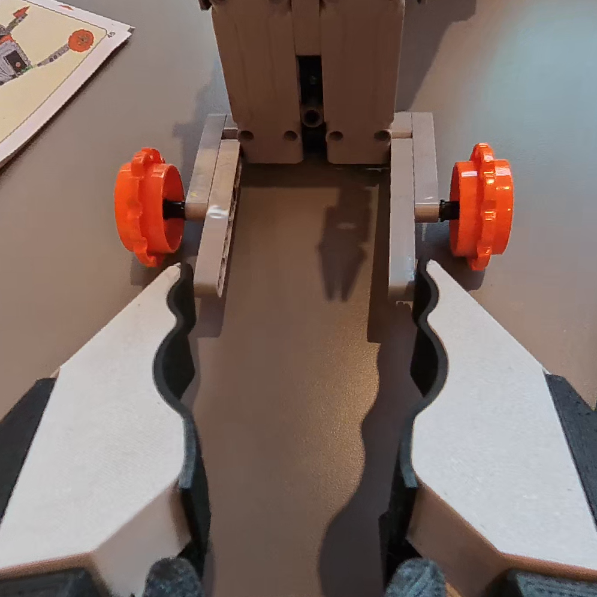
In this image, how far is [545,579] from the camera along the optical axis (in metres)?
0.059

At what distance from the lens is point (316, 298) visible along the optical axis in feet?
0.568

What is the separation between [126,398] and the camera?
86 mm

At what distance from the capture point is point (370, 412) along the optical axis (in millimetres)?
154

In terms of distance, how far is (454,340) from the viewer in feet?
0.324

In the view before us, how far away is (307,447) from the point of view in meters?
0.151

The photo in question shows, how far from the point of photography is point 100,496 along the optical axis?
70 mm

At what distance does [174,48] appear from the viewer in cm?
23.5

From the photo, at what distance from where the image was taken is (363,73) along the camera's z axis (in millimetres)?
152
